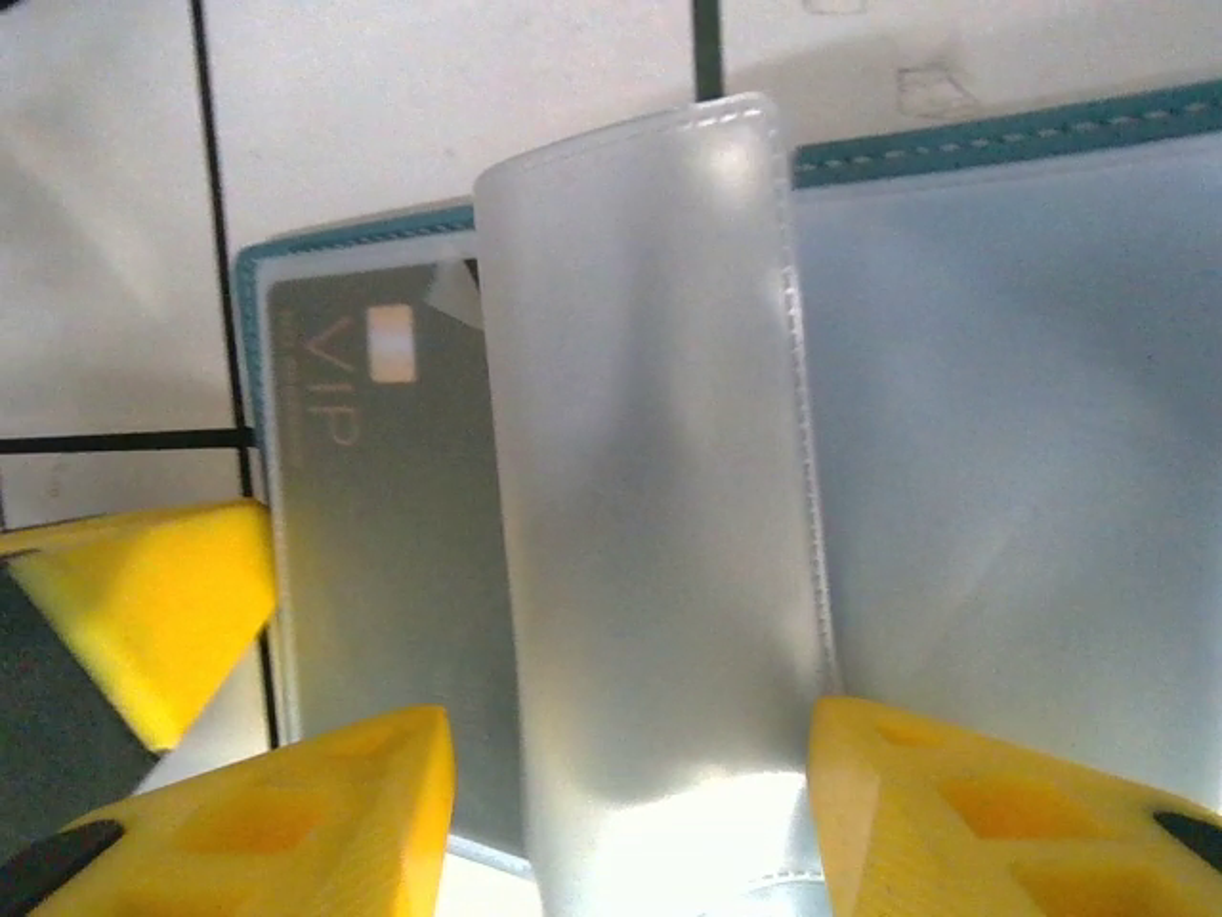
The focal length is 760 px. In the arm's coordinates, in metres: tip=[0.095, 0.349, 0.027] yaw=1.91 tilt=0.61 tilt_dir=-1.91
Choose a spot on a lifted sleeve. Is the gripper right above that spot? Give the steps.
Lifted sleeve: at (650, 442)
Where the gripper would land: (627, 745)
Error right in the image ~ 0.005 m
Error up in the image ~ 0.038 m
Image right, in the arm's axes = (cos(yaw), sin(yaw)) = (cos(1.91), sin(1.91)) = (-0.333, 0.943)
Image up, in the arm's axes = (-sin(yaw), cos(yaw)) = (-0.943, -0.333)
Move = error right * image right + error up * image up = 0.005 * (-0.333, 0.943) + 0.038 * (-0.943, -0.333) = (-0.037, -0.008) m
New position = tip + move = (0.095, 0.349) + (-0.037, -0.008) = (0.058, 0.341) m
Distance to move = sqrt((-0.037)**2 + (-0.008)**2) = 0.038 m
Lined up (within 0.02 m)? 0.038 >= 0.02, so no
